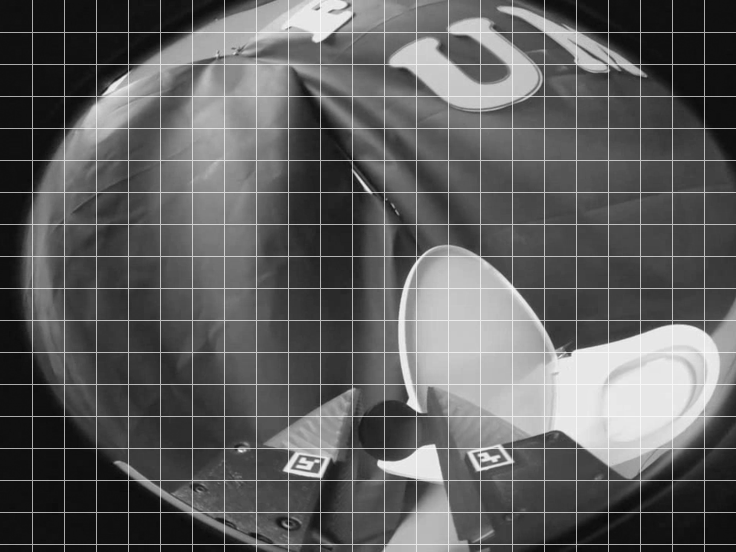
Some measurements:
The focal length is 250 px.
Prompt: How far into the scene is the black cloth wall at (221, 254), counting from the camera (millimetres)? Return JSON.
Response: {"result_mm": 304}

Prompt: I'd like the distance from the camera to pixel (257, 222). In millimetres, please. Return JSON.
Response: {"result_mm": 332}

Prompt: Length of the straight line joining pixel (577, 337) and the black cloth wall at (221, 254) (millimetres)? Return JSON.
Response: {"result_mm": 744}

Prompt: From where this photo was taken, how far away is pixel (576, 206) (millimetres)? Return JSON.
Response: {"result_mm": 314}

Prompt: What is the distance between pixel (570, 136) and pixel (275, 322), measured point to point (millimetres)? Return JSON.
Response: {"result_mm": 599}

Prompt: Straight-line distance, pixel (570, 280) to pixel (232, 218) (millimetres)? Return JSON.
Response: {"result_mm": 632}

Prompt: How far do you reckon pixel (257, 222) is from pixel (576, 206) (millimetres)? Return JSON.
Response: {"result_mm": 548}

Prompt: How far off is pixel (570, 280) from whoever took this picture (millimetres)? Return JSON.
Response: {"result_mm": 386}

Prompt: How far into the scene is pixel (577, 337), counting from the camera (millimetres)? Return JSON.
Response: {"result_mm": 414}

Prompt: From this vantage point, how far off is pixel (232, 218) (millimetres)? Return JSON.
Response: {"result_mm": 317}

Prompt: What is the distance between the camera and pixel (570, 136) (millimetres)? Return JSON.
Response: {"result_mm": 249}

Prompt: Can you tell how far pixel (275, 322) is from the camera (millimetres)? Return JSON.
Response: {"result_mm": 312}

